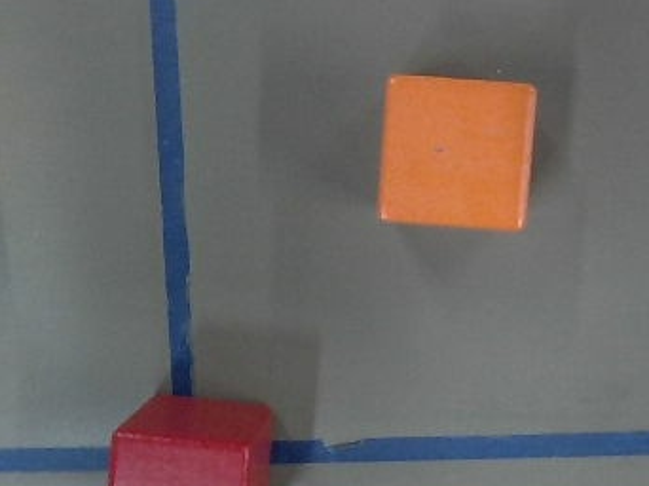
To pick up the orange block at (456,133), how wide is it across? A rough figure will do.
~5 cm

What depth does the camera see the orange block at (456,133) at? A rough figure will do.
~29 cm

